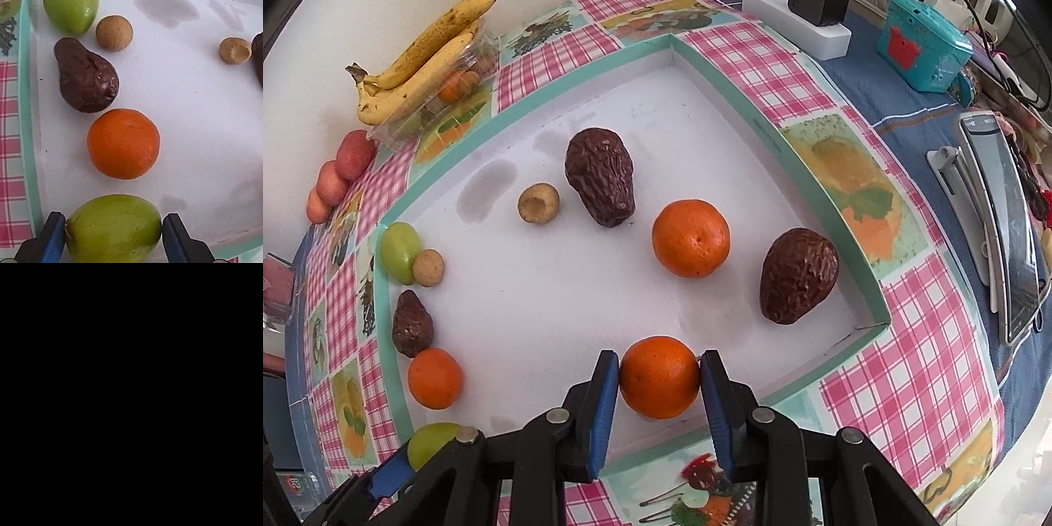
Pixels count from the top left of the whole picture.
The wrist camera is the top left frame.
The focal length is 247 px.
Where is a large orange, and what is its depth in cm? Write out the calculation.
Pixel: (123, 144)
Endpoints: (86, 144), (160, 144)
Size in the image = 160 − 86 = 74 px
Real size ≈ 3.8 cm
Depth = focal length × real size / size in the image = 247 × 3.8 / 74 = 12.7 cm
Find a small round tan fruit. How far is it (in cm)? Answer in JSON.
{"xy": [114, 32], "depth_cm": 14.4}
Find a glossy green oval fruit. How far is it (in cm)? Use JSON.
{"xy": [113, 232], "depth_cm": 10.4}
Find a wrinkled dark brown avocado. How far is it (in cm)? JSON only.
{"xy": [85, 75], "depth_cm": 12.3}
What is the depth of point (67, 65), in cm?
12.7
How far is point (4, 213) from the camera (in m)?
0.133
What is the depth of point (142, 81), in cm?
16.1
